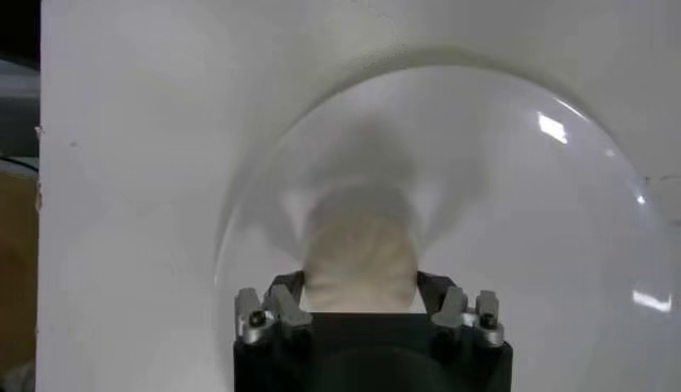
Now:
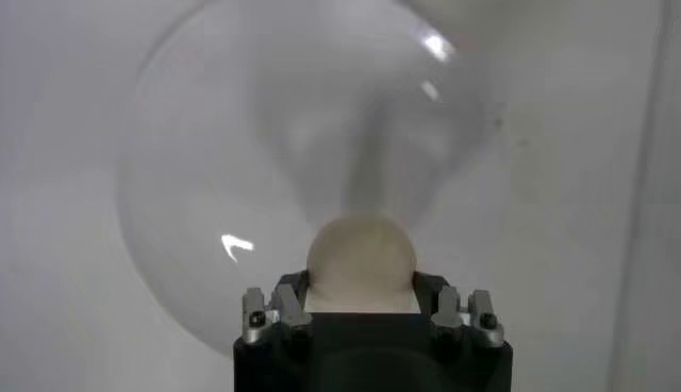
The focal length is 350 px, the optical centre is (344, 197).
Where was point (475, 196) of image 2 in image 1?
[618, 299]
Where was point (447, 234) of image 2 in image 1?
[588, 345]
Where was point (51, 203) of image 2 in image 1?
[138, 343]
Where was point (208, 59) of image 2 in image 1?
[312, 172]
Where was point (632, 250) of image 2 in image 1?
out of view
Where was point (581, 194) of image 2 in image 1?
out of view
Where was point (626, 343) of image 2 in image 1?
out of view
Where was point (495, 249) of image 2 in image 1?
[647, 359]
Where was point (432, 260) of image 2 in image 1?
[573, 376]
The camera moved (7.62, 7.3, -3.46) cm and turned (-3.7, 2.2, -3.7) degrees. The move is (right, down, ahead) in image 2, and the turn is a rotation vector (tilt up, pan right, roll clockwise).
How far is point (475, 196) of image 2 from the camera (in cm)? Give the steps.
Match in image 1: (618, 299)
Lens distortion: small
Without the rotation = (618, 299) rotated by (3.7, -2.2, 3.7) degrees = (586, 289)
Shift in x = 586 - 475 = 111 px
Pixels from centre = 586 - 344 = 242 px
Depth = (focal length × move right - pixels from centre × move ahead) / shift = (350 × 7.62 - 242 × (-3.46)) / 111 = (2667 - (-837.32)) / 111 = 3504.32 / 111 = 31.6 cm
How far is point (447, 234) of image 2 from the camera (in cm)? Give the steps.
Match in image 1: (588, 345)
Lens distortion: small
Without the rotation = (588, 345) rotated by (3.7, -2.2, 3.7) degrees = (554, 330)
Shift in x = 554 - 447 = 107 px
Pixels from centre = 554 - 344 = 210 px
Depth = (focal length × move right - pixels from centre × move ahead) / shift = (350 × 7.62 - 210 × (-3.46)) / 107 = (2667 - (-726.6)) / 107 = 3393.6 / 107 = 31.7 cm
